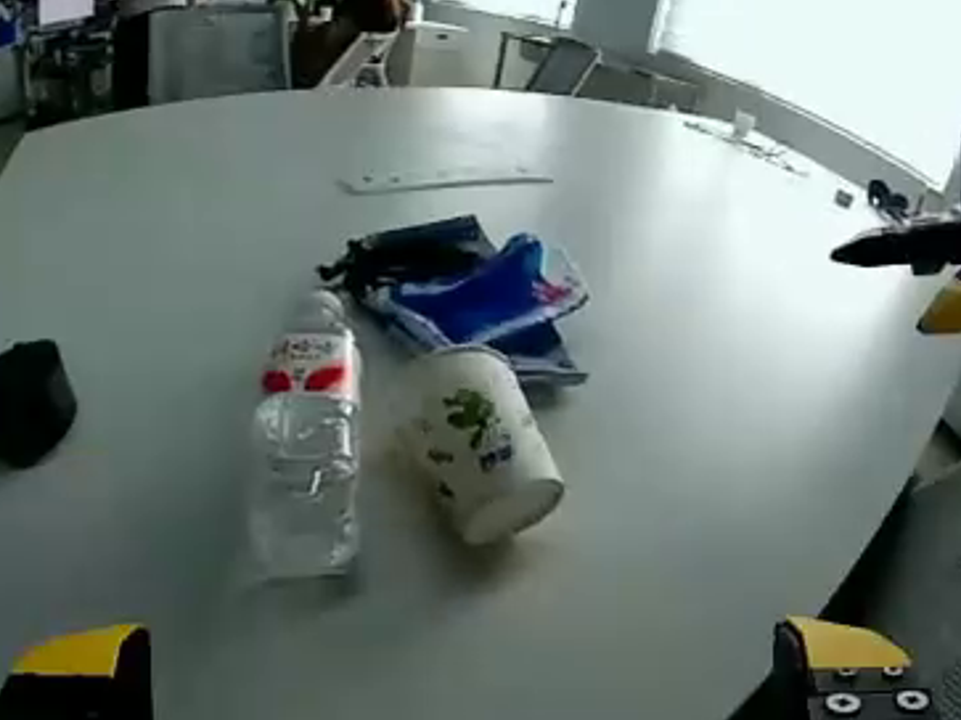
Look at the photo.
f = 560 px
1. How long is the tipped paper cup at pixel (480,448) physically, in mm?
I'd say 96 mm.
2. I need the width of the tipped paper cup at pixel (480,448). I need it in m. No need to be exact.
That'd be about 0.06 m.
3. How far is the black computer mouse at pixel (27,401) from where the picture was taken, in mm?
Around 248 mm.
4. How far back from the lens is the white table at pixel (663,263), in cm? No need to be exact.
About 57 cm.
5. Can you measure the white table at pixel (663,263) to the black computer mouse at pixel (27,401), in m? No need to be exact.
The distance is about 0.58 m.
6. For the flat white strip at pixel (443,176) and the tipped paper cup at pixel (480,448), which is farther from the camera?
The flat white strip is the more distant one.
